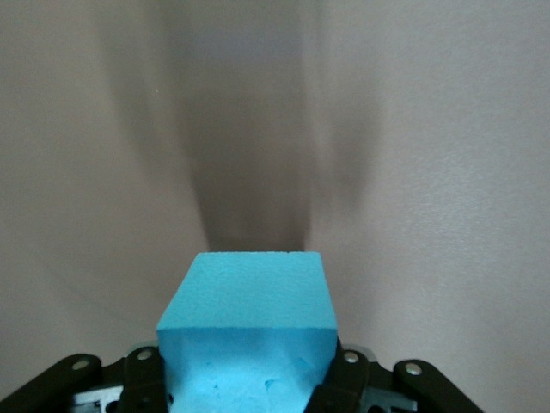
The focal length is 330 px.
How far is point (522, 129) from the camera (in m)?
0.150
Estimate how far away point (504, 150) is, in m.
0.155
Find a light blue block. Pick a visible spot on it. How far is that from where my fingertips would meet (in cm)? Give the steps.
Where the fingertips would meet: at (256, 336), depth: about 16.4 cm
Light blue block: at (247, 333), depth: about 10.3 cm
Forward = object depth - fingertip depth = 10.3 - 16.4 = -6.1 cm
Right of the fingertips: about 0.1 cm
Down from the fingertips: about -2.4 cm
Straight-line distance = sqrt(forward^2 + right^2 + down^2) = sqrt((-6.1)^2 + 0.1^2 + (-2.4)^2) = 6.6 cm
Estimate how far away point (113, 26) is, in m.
0.179
